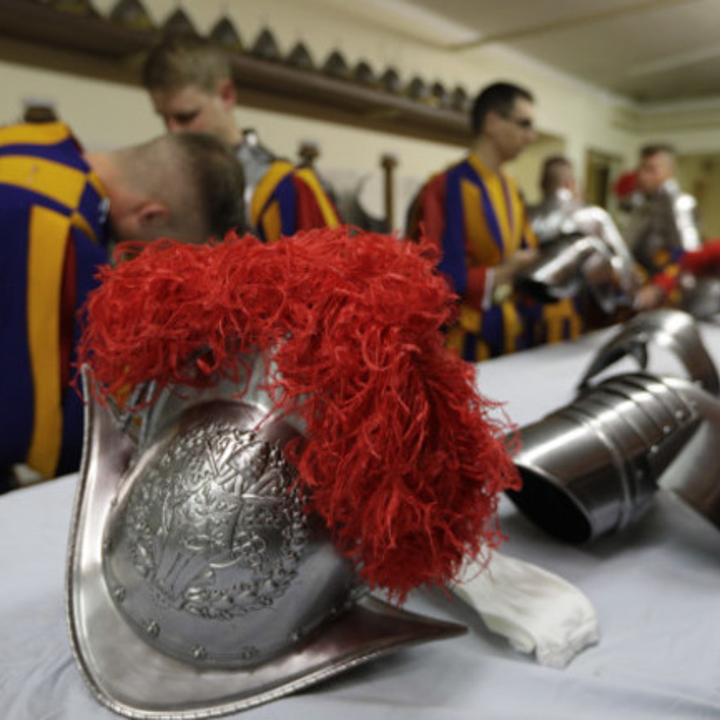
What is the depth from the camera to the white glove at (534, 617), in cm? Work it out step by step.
Edges: (467, 565), (589, 646)
True size parallel to the image plane ≈ 13.3 cm
Size in pixels = √((589 − 467)² + (646 − 565)²) = 146 px
Focal length ≈ 600 px
Distance = focal length × true size ÷ size in pixels = 600 × 13.3 ÷ 146 = 54.7 cm
